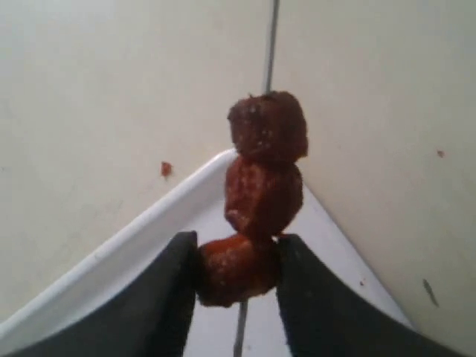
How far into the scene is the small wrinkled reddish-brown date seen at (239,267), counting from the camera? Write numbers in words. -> Ten centimetres.
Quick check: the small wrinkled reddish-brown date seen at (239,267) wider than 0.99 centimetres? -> Yes.
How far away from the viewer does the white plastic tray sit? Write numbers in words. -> Twenty-one centimetres.
